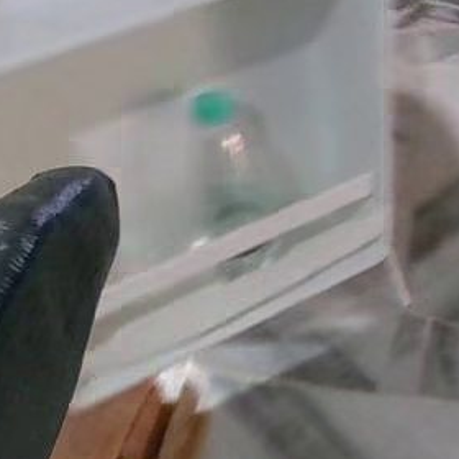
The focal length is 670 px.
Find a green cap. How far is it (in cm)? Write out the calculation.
Position in the image: (210, 105)
Opposite edges: (192, 108), (235, 108)
Apparent size = 235 - 192 = 43 px
Real size ≈ 3.6 cm
Distance from the camera = focal length · real size / apparent size = 670 · 3.6 / 43 = 56.1 cm
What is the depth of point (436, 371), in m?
0.928
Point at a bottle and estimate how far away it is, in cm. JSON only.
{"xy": [243, 184], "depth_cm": 63.7}
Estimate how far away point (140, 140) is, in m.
0.572
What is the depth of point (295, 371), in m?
0.947
